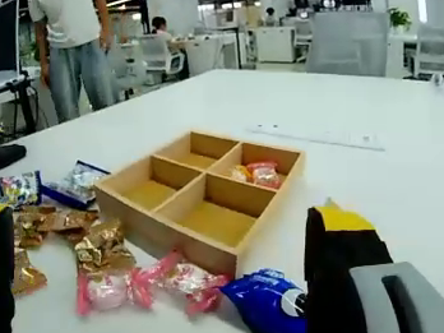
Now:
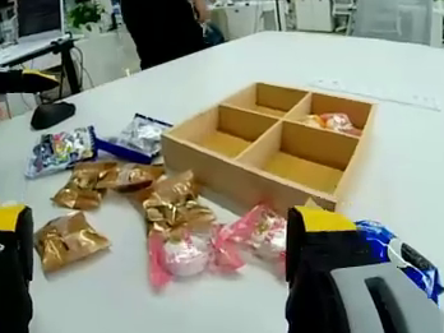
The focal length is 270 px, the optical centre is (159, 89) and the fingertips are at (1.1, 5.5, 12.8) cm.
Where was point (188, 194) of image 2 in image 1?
[113, 240]
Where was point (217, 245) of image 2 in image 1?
[132, 285]
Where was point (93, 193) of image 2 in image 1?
[35, 234]
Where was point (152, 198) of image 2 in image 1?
[83, 242]
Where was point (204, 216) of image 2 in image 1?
[126, 259]
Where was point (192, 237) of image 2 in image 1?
[111, 278]
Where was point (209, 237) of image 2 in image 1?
[126, 278]
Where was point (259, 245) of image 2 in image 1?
[169, 287]
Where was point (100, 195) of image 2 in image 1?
[41, 237]
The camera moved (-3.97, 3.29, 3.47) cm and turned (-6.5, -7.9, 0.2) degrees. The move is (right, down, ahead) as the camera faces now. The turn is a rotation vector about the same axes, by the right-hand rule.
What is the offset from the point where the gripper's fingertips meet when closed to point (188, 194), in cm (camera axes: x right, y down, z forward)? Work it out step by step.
Same point in image 1: (113, 240)
Lens distortion: too large to triangulate
Depth ≈ 24.5 cm
Right of the camera ≈ 2.7 cm
Down from the camera ≈ 10.1 cm
Offset = (right, down, depth) - fingertips = (2.7, 10.1, 24.5) - (1.1, 5.5, 12.8) = (1.6, 4.6, 11.7) cm
Between the fingers? no
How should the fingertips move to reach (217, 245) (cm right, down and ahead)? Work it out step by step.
Same point in image 1: (132, 285)
Lens distortion: too large to triangulate
Depth ≈ 17.7 cm
Right of the camera ≈ 4.4 cm
Down from the camera ≈ 11.9 cm
Offset = (right, down, depth) - fingertips = (4.4, 11.9, 17.7) - (1.1, 5.5, 12.8) = (3.3, 6.4, 4.9) cm
Between the fingers? no
